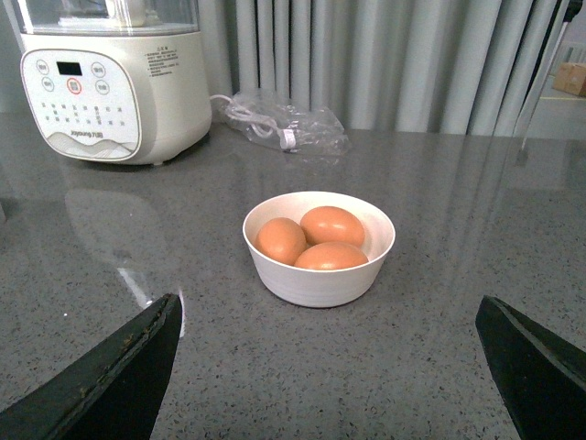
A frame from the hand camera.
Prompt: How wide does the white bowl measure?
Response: 10.3 cm

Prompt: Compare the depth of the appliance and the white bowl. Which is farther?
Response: The appliance

